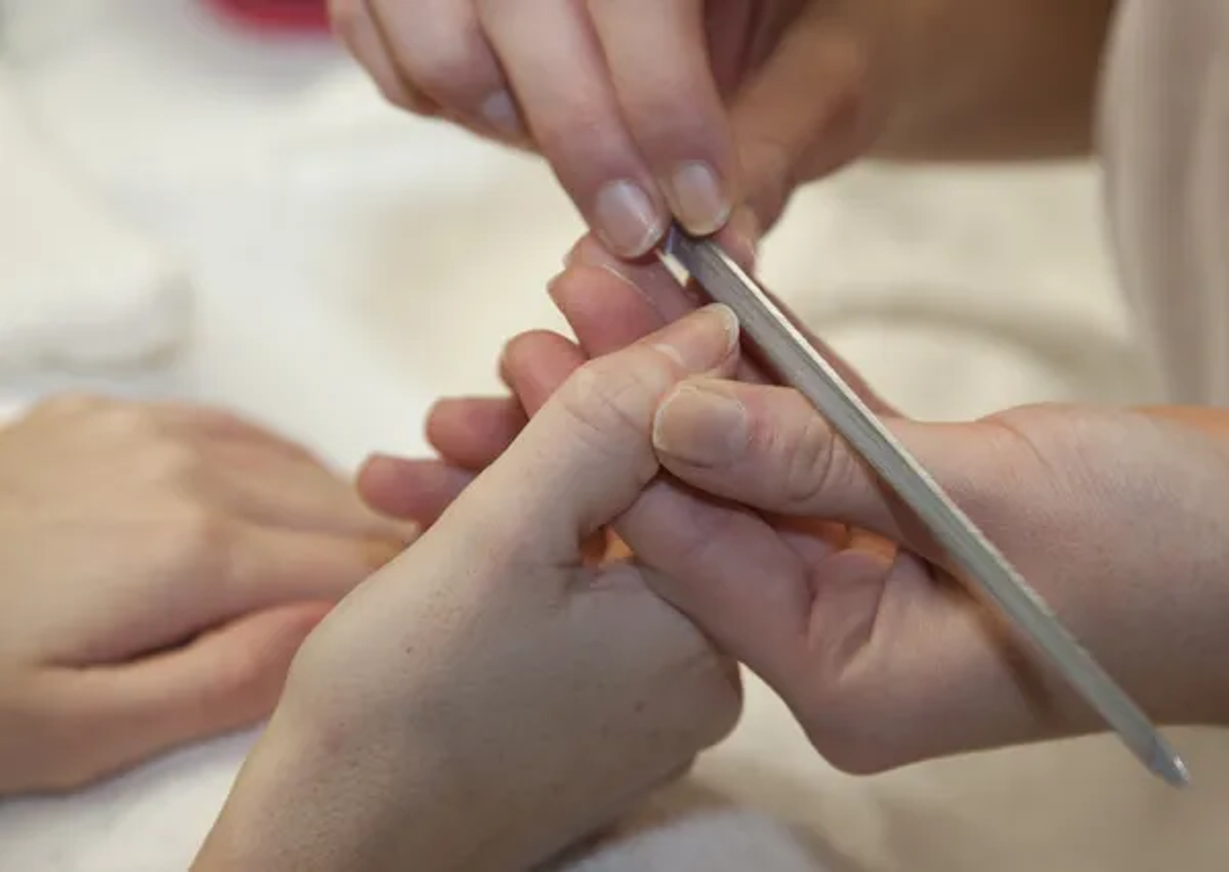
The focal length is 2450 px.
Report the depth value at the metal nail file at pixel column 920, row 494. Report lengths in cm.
40.5 cm
